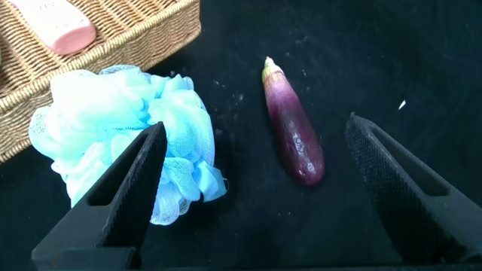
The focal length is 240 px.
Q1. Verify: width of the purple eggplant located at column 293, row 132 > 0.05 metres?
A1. no

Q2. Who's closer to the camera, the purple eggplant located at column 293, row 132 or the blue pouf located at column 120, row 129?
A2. blue pouf

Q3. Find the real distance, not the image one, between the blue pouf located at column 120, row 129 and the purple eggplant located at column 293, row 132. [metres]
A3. 0.170

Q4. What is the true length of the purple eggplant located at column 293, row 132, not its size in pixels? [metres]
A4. 0.160

